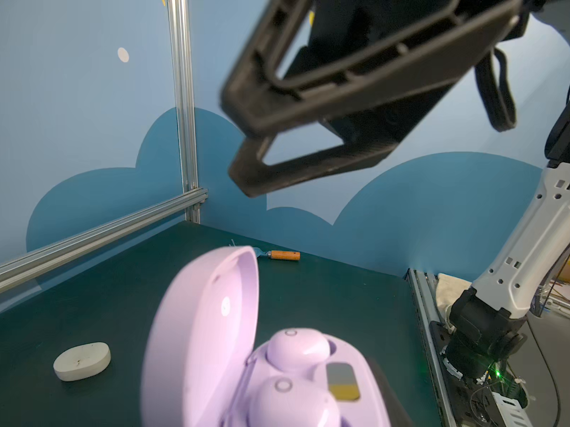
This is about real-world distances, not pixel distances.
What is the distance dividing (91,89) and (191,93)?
242 mm

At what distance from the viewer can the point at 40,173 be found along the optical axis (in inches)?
17.91

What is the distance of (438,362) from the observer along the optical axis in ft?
1.292

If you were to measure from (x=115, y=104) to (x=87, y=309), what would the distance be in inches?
15.42

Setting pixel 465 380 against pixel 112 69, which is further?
pixel 112 69

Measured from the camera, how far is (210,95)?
27.65 inches

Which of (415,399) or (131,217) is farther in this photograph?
(131,217)

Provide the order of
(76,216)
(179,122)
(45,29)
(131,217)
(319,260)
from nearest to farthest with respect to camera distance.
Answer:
(45,29)
(76,216)
(131,217)
(319,260)
(179,122)

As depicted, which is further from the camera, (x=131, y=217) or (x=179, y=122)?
(x=179, y=122)

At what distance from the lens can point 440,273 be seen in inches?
25.71

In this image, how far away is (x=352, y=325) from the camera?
46.4 centimetres

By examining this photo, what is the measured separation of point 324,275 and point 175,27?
2.238 feet

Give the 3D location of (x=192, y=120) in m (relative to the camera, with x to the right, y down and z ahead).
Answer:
(-0.260, -0.242, 0.733)

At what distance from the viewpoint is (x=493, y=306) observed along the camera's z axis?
12.63 inches

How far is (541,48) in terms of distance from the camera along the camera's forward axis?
47.4 centimetres

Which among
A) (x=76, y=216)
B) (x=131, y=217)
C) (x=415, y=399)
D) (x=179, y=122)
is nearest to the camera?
(x=415, y=399)

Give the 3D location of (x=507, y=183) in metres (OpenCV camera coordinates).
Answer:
(0.538, -0.066, 0.550)

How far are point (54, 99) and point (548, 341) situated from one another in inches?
42.36

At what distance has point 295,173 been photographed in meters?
0.096

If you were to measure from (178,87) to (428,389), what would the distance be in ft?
2.785

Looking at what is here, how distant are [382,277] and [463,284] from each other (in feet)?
0.709

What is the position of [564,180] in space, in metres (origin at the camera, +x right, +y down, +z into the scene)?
(0.344, -0.038, 0.277)

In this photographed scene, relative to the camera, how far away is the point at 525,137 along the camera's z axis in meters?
0.518
